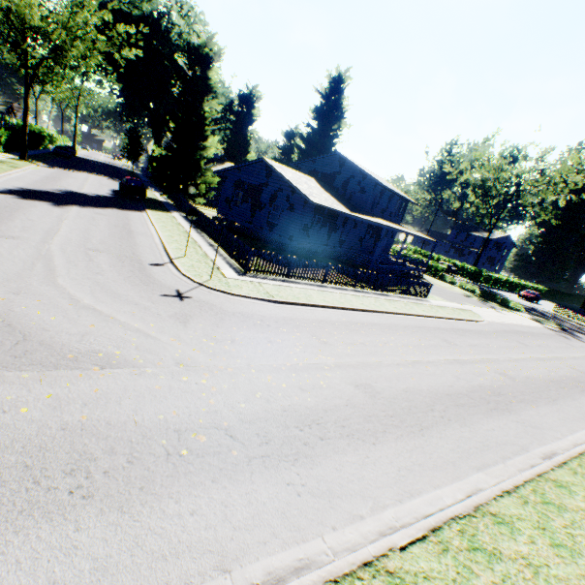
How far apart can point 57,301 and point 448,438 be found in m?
10.2

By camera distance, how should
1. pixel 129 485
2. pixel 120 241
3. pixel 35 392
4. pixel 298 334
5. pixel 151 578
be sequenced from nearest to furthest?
pixel 151 578 < pixel 129 485 < pixel 35 392 < pixel 298 334 < pixel 120 241

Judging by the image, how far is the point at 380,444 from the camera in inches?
255

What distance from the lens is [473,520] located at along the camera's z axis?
205 inches

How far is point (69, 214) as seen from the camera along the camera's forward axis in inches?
642

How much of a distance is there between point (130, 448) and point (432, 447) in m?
6.03

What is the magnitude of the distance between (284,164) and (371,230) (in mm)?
33488

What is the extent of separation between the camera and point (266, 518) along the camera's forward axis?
4.30 metres

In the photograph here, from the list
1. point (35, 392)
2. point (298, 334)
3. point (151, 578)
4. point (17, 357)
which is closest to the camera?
point (151, 578)

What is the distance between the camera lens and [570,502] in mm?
6411

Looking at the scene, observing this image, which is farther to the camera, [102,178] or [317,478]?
[102,178]

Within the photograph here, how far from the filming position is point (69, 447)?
14.3 ft

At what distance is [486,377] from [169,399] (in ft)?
38.0

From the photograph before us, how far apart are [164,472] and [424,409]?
6637 mm

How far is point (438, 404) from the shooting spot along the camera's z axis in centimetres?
882

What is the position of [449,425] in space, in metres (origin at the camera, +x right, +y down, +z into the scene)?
(3.98, 3.36, 7.96)

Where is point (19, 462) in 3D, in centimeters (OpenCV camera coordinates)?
(-352, 219, 397)

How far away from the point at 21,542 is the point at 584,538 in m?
8.47

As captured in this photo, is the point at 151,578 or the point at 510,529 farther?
the point at 510,529

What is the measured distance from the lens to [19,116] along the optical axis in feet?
239

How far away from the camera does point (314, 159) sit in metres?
34.5

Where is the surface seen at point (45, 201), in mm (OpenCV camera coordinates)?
(-14089, -5169, 17323)

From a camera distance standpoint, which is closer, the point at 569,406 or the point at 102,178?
the point at 569,406
